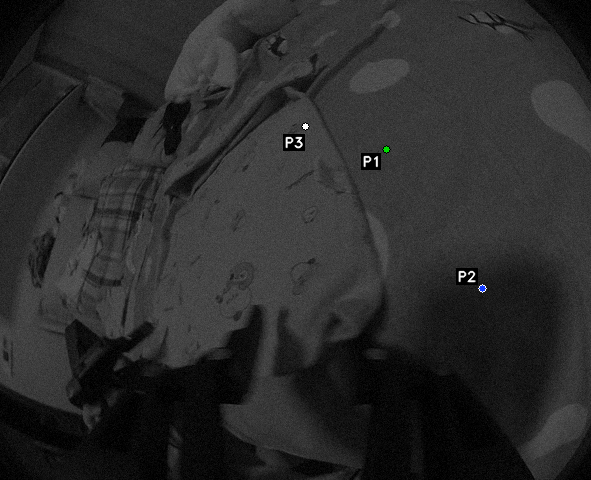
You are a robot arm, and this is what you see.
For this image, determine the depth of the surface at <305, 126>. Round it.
19 centimeters
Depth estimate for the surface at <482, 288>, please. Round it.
7 centimeters
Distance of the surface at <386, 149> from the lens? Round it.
13 centimeters
